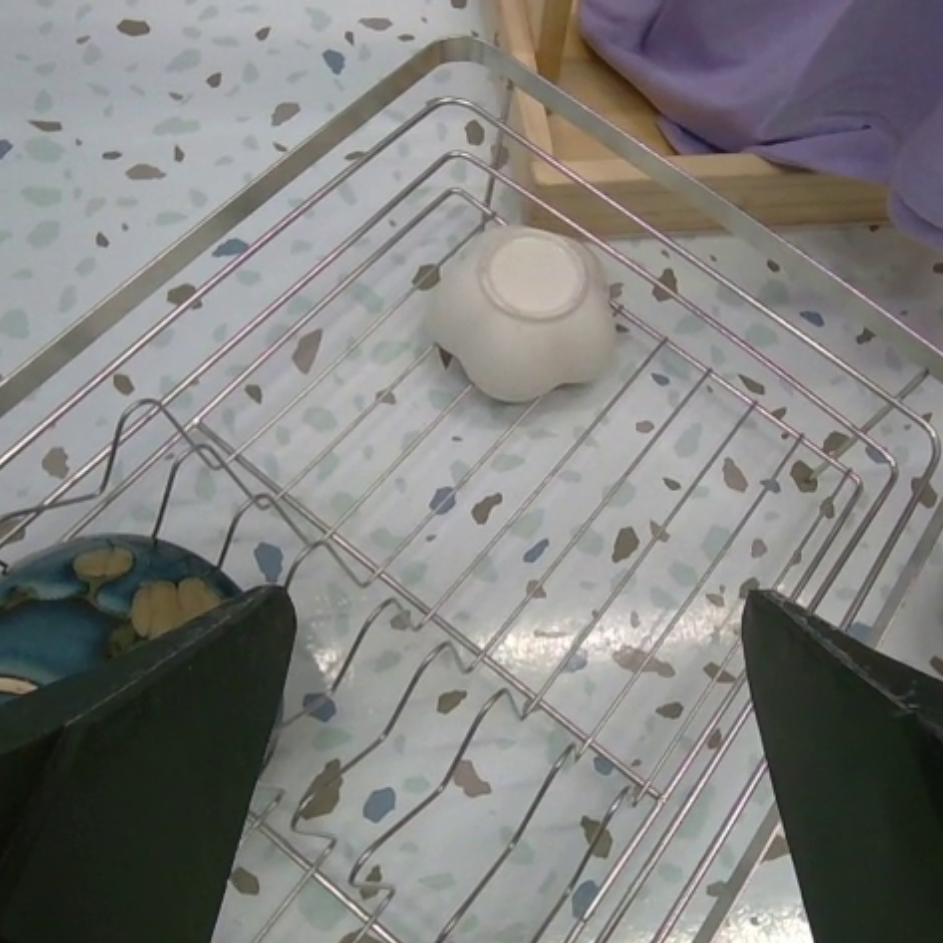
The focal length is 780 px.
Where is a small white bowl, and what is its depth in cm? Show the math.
Position in the image: (521, 315)
Endpoints: (433, 339), (604, 284)
Span in pixels = sqrt((604 - 433)^2 + (339 - 284)^2) = 180 px
Physical span ≈ 9.0 cm
Depth = focal length * physical span / span in pixels = 780 * 9.0 / 180 = 39.0 cm
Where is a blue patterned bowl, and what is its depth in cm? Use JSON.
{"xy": [88, 599], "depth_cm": 24.8}
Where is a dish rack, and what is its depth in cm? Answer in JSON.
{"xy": [517, 760], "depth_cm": 35.6}
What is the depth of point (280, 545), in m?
0.38
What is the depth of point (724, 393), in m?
0.44
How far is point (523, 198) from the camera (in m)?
0.44
